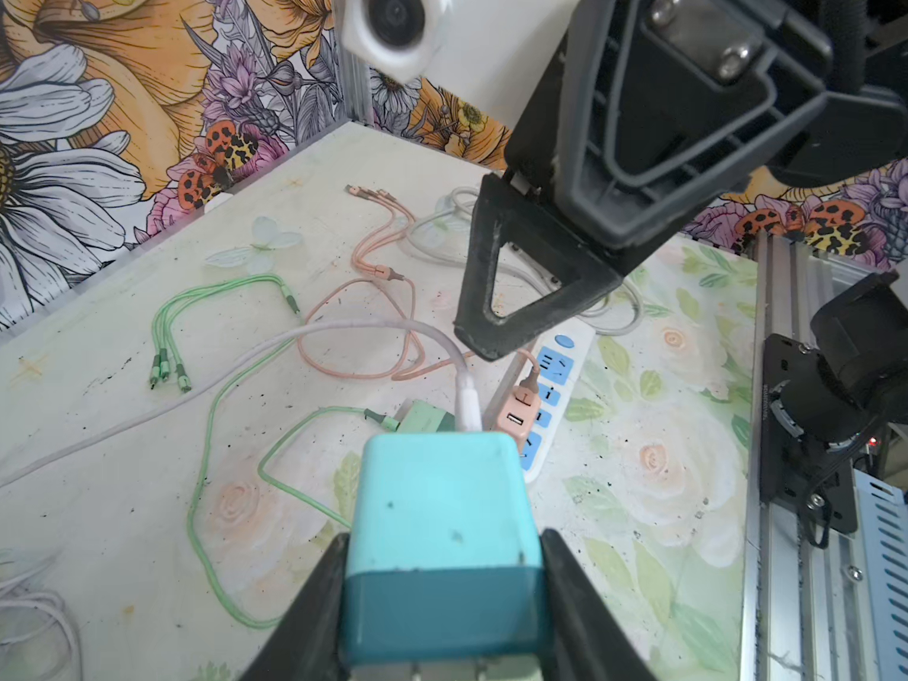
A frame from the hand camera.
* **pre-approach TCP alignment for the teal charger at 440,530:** 0.1 cm left, then 1.6 cm up
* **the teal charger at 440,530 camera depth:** 8.3 cm
